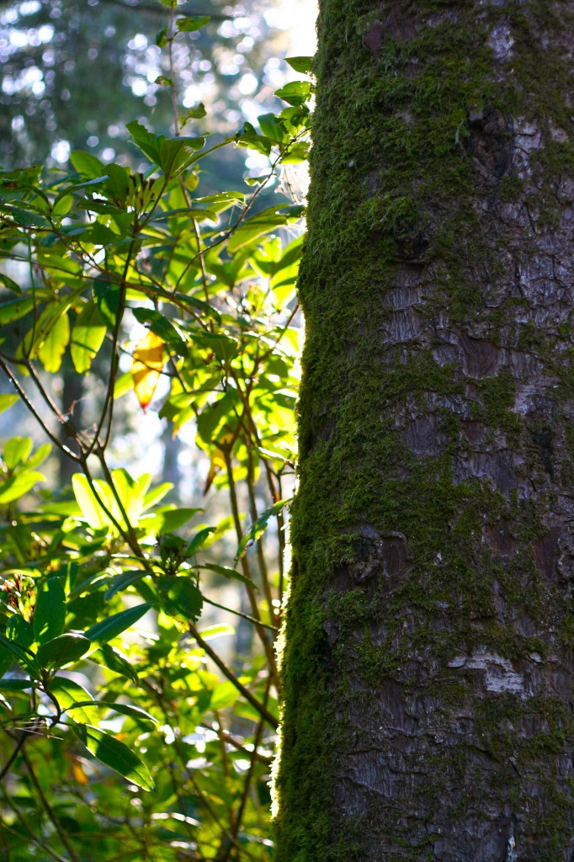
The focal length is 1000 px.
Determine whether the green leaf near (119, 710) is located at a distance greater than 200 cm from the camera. no
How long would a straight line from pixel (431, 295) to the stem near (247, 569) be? 62.4 cm
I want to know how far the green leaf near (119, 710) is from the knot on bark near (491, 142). 75.3 cm
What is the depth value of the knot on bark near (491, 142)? 105.4 cm
